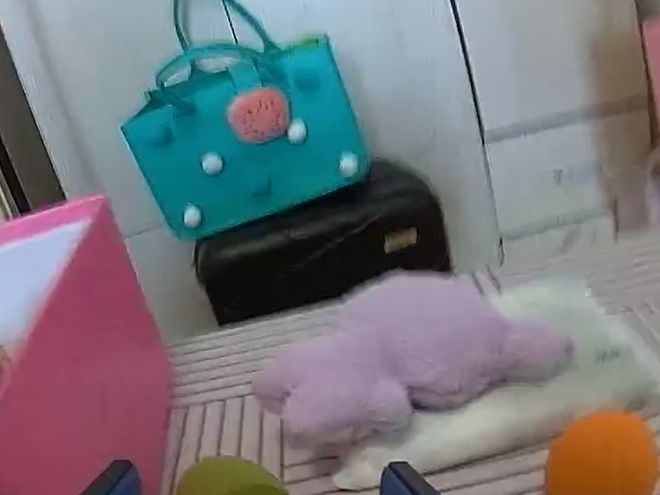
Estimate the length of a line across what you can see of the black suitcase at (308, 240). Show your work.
True size: about 34.3 cm
Edges: (195, 268), (440, 208)
Size in the image = sqrt((440 - 195)^2 + (268 - 208)^2) = 252 px
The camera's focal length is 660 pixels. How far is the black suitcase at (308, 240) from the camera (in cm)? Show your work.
Depth = focal length * true size / size in the image = 660 * 34.3 / 252 = 89.8 cm
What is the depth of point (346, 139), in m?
0.85
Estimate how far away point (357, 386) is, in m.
0.23
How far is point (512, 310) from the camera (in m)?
0.29
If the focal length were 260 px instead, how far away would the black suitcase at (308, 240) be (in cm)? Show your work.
Depth = focal length * true size / size in the image = 260 * 34.3 / 252 = 35.4 cm
